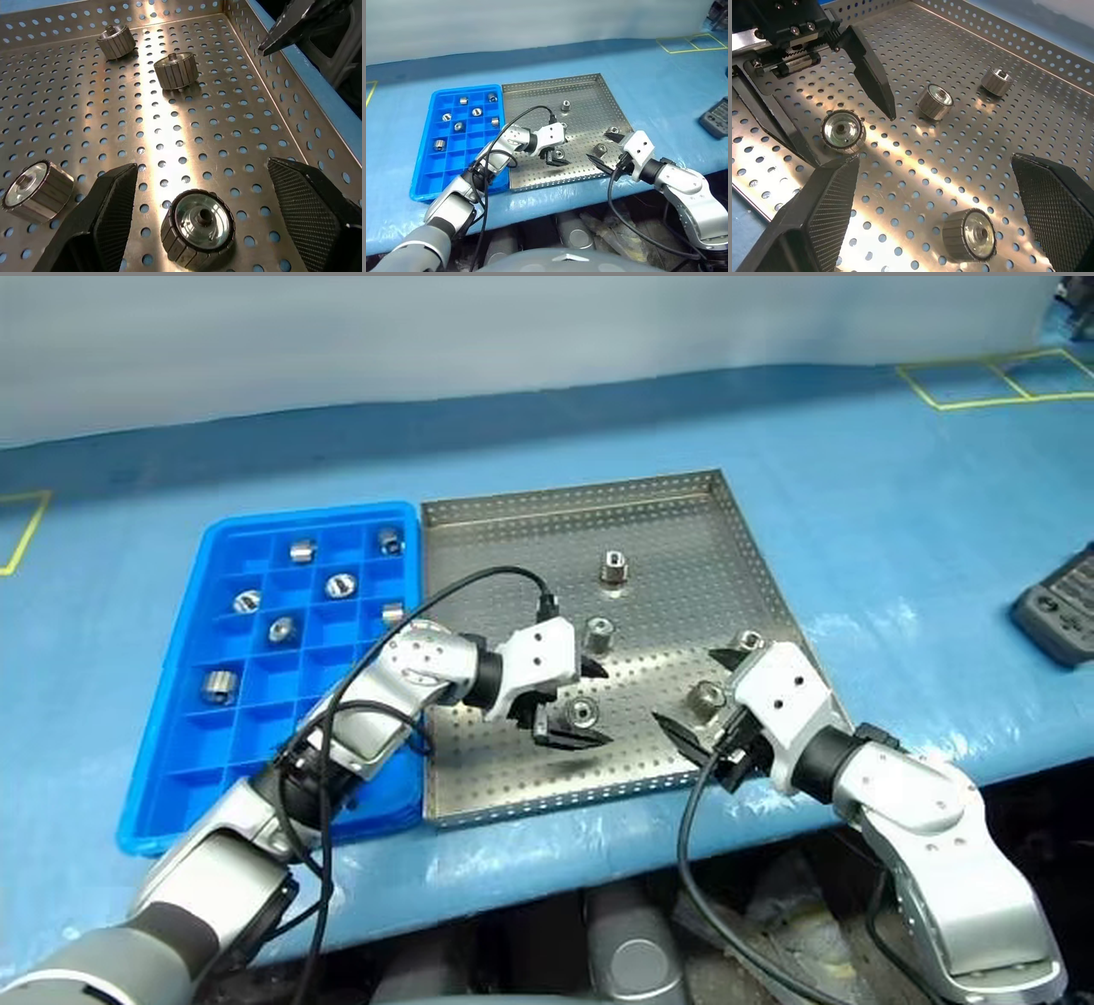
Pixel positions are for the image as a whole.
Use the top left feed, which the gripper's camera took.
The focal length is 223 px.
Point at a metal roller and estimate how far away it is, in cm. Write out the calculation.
Pixel: (198, 228)
Edges: (166, 251), (226, 206)
Apparent size = √((226 − 166)² + (251 − 206)²) = 75 px
Real size ≈ 4.2 cm
Depth = focal length × real size ÷ apparent size = 223 × 4.2 ÷ 75 = 12.5 cm
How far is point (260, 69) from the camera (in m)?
0.213
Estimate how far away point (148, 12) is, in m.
0.287
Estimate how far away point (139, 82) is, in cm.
23.1
